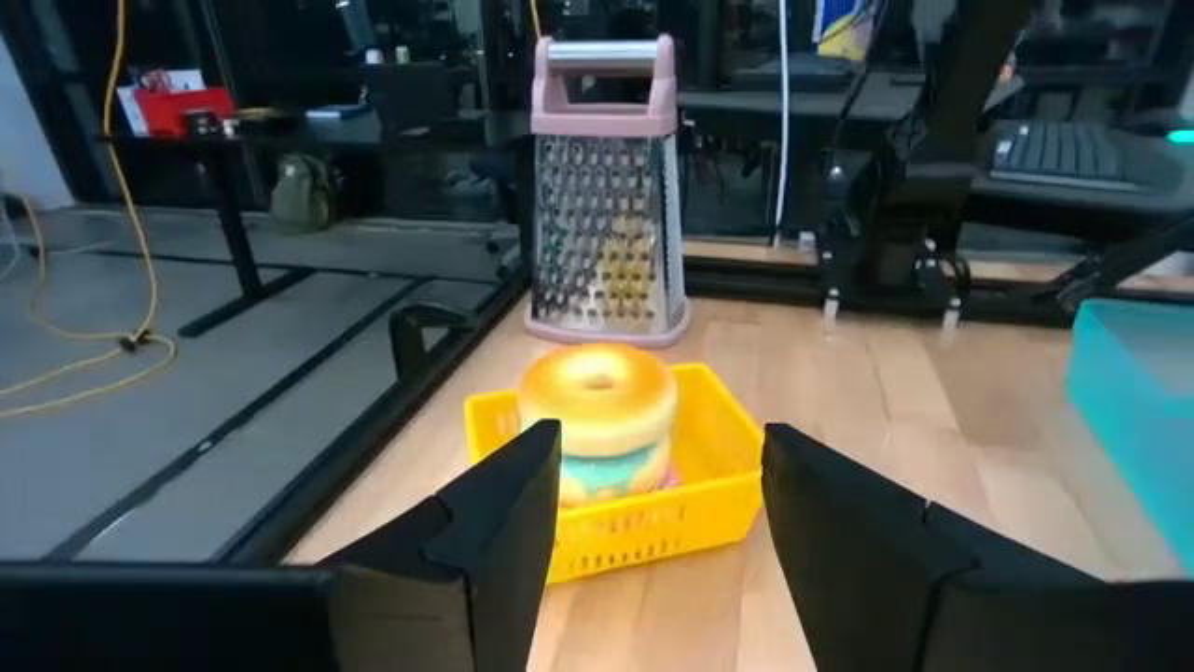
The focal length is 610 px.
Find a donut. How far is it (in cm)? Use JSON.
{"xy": [599, 385], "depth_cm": 30.7}
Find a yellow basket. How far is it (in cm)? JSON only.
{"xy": [631, 531], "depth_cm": 29.4}
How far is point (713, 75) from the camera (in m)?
1.006
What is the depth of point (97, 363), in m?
2.170
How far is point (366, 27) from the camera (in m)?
3.210
